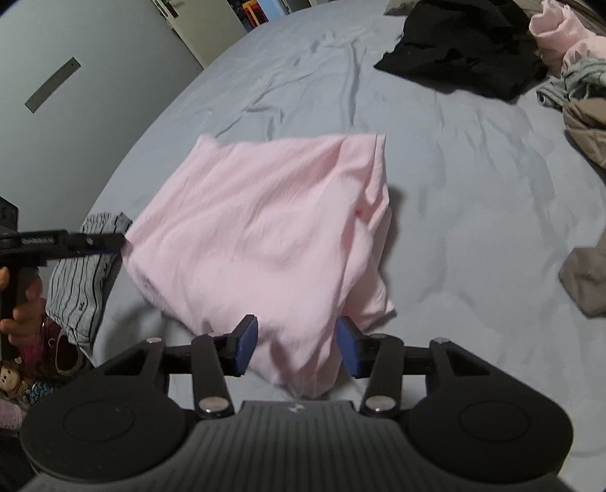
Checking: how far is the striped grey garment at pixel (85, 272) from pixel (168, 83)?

71 inches

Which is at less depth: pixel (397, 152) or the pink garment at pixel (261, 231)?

The pink garment at pixel (261, 231)

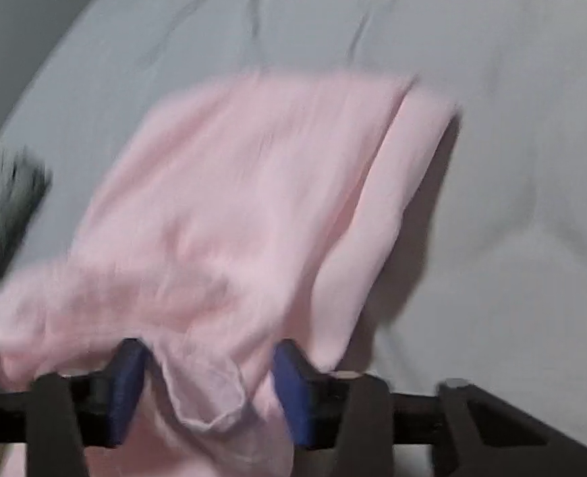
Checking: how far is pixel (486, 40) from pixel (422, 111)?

3 inches

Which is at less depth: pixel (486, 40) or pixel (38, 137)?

Pixel (486, 40)

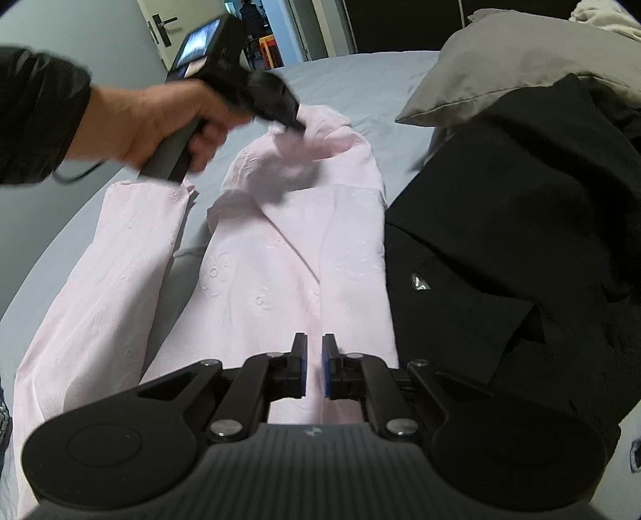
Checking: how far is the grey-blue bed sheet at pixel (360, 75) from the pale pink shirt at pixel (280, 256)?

28 inches

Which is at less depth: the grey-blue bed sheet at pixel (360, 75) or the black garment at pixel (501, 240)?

The black garment

